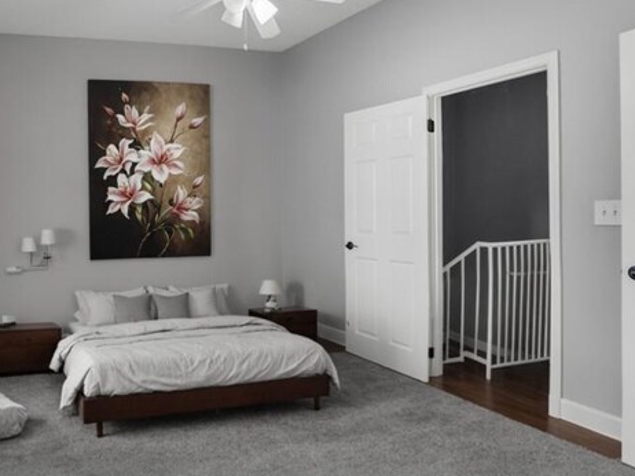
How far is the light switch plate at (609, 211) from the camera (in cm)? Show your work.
Edges: (593, 212), (621, 212)
True size ≈ 14.3 cm
Size in the image = 621 − 593 = 28 px
Focal length ≈ 710 px
Depth = focal length × true size ÷ size in the image = 710 × 14.3 ÷ 28 = 362.6 cm
